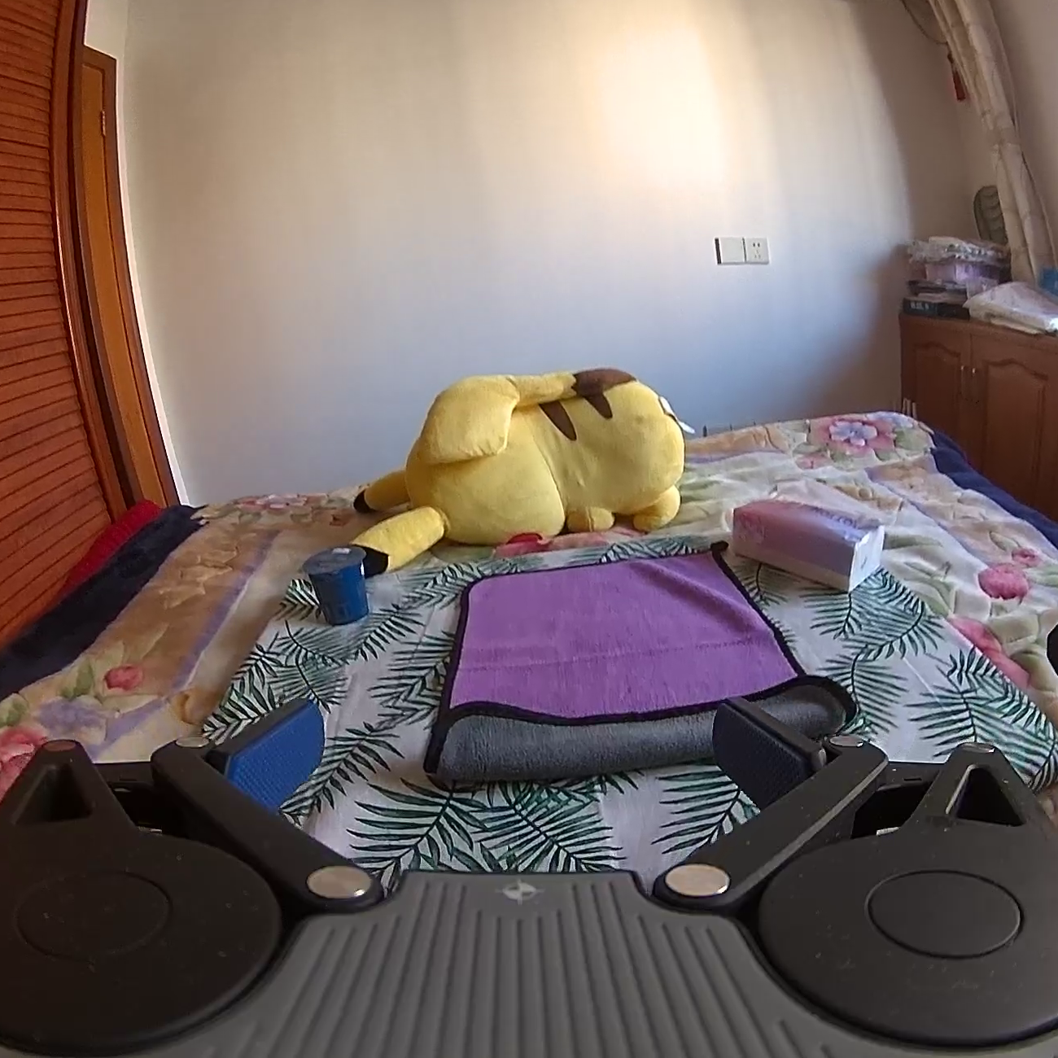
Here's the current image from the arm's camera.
Q1. A robot computes the horizontal offset from the yellow plush toy @ x=509, y=453 to the blue cup @ x=334, y=570 in image pixels, with x increasing rightward. Is that offset negative or positive?
A1. Negative

Q2. Is the list [the yellow plush toy @ x=509, y=453, the blue cup @ x=334, y=570] already sorted by image x from smallest to largest, with x growing rightward?
A2. No

